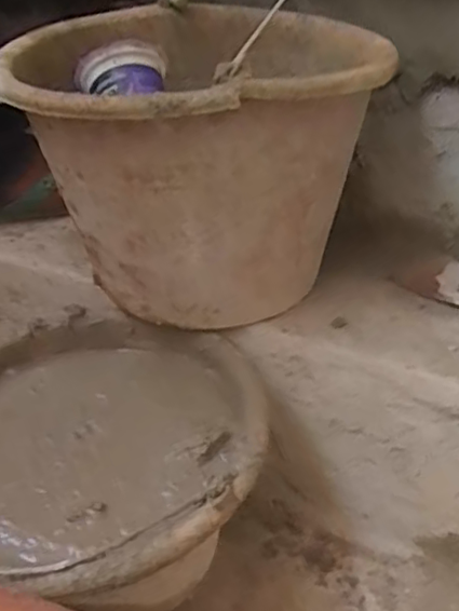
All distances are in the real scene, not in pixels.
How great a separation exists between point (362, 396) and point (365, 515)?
122 mm

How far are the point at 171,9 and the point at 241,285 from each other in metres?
0.269

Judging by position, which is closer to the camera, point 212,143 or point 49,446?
point 212,143

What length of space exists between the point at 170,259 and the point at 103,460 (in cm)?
15.0

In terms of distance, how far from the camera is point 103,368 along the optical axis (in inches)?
21.84

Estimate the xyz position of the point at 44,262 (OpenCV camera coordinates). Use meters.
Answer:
(-0.174, -0.040, 0.637)

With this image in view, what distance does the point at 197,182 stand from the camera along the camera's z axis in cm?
44.1

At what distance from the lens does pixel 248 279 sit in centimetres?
50.9

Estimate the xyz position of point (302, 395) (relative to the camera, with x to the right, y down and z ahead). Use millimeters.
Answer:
(60, 74, 543)

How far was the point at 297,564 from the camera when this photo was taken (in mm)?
558

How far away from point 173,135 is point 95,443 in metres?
0.223

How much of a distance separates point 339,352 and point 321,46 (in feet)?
0.868

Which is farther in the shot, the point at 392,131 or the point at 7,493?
the point at 392,131

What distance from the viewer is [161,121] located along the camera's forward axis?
0.402m

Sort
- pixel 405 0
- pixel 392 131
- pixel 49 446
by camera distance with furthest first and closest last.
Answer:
pixel 392 131 > pixel 405 0 > pixel 49 446

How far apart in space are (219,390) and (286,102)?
0.715 ft

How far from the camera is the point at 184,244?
0.479m

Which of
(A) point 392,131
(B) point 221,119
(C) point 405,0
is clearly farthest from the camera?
(A) point 392,131

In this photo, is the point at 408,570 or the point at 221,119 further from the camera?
the point at 408,570

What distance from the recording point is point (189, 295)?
51.1 centimetres

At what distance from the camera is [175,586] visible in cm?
47.6

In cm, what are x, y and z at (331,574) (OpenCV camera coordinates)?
(8.5, 22.5, 54.7)

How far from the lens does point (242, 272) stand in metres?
0.503
